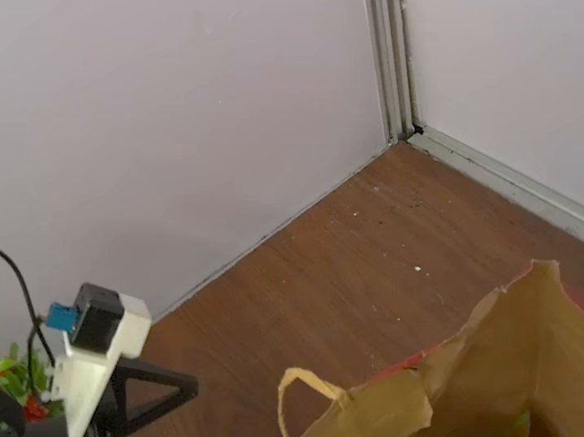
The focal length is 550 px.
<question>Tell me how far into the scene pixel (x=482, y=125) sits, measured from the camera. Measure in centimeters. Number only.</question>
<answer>65.4</answer>
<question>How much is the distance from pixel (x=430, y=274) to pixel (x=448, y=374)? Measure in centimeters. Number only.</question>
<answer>35.1</answer>
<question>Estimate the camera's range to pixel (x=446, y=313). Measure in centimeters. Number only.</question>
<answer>58.2</answer>
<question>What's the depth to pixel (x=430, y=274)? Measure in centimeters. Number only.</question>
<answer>61.7</answer>
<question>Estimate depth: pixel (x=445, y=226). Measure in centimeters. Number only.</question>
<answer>65.7</answer>
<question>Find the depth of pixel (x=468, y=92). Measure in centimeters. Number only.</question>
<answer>64.0</answer>
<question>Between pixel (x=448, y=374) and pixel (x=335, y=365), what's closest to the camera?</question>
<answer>pixel (x=448, y=374)</answer>
